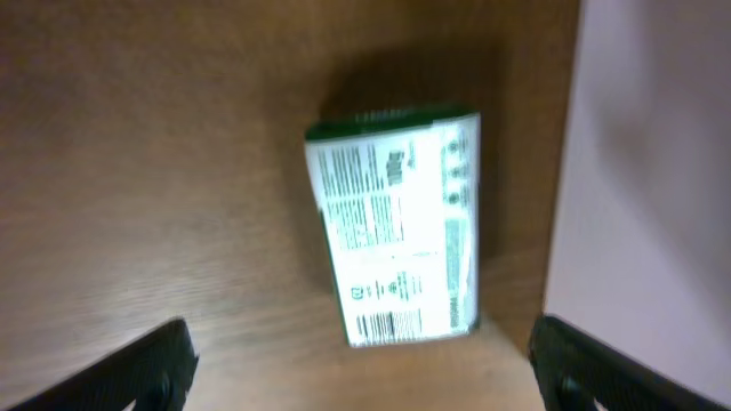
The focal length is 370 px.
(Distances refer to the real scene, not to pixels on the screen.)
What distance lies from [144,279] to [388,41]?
5.64 inches

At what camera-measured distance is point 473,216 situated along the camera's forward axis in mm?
128

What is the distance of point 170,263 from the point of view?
0.160m

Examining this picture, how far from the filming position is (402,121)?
120 millimetres

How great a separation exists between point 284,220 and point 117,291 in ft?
0.278

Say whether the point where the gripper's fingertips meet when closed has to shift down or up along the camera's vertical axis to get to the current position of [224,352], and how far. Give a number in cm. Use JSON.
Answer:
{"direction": "down", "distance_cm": 3.9}

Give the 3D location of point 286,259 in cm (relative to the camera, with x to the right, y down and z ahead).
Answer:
(-3.6, 2.3, 16.4)

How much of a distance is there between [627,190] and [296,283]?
151 millimetres

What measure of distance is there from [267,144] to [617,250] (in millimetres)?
164

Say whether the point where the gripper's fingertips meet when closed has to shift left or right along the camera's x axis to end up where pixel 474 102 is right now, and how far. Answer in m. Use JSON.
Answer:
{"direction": "right", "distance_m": 0.042}

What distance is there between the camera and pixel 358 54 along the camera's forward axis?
130 mm

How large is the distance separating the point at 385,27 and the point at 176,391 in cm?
12.4

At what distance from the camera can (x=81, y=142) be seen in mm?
137

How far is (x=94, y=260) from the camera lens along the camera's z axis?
0.158 metres

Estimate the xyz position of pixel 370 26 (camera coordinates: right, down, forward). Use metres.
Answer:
(0.001, -0.062, 0.127)

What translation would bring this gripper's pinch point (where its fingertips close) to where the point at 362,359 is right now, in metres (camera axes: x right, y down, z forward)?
(-0.001, 0.045, 0.096)

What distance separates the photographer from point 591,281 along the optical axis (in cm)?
17.9

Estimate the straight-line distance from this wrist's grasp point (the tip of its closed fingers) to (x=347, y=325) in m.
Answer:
0.054

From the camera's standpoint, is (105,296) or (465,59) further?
(105,296)

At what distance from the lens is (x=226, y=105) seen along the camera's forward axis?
135mm

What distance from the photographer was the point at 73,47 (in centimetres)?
12.4

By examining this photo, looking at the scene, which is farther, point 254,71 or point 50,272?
point 50,272

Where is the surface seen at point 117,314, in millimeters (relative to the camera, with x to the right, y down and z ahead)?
(-116, 50, 170)

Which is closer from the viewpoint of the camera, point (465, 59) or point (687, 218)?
point (465, 59)

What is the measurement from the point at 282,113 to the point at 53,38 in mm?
78
